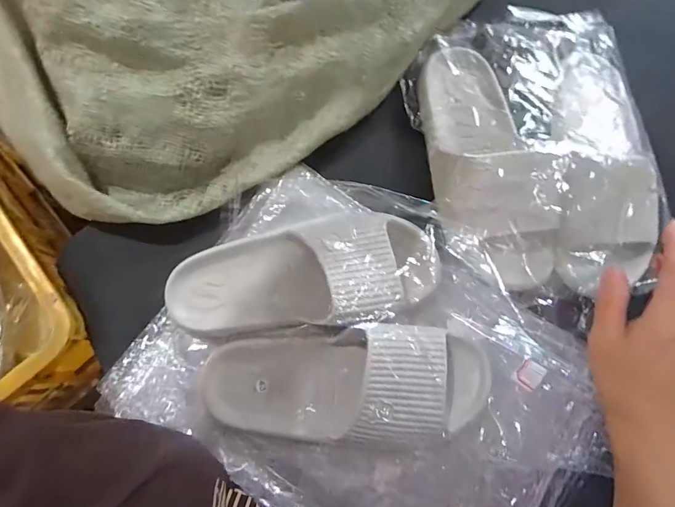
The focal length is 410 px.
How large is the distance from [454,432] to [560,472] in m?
0.11

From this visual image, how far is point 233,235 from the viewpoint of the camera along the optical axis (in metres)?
0.44

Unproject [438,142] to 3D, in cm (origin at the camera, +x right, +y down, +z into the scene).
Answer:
(11.0, -12.1, 44.6)

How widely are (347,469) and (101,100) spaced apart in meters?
0.42

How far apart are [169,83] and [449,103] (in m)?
0.30

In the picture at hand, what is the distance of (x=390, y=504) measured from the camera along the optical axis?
1.251 ft

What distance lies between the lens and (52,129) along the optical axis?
0.40 metres

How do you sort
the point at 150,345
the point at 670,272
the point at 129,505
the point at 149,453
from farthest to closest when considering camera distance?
the point at 150,345 → the point at 670,272 → the point at 149,453 → the point at 129,505

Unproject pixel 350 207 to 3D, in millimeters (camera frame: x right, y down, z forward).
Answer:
(13, -49, 431)

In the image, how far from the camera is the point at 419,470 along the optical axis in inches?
15.18

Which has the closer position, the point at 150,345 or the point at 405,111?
the point at 150,345

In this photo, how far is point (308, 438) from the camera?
38.8 centimetres

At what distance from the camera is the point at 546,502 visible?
38.1 centimetres

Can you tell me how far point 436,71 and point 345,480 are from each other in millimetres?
448

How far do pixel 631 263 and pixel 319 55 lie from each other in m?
0.37

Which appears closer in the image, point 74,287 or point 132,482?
point 132,482

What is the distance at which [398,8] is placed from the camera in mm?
442

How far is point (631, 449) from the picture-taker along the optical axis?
265 mm

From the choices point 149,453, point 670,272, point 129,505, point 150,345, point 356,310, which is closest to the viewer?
point 129,505

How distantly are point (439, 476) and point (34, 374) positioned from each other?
0.40 meters

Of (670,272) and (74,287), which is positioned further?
(74,287)

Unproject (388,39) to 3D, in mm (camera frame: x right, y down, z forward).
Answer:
(55, -229, 437)

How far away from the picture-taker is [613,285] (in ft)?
0.99
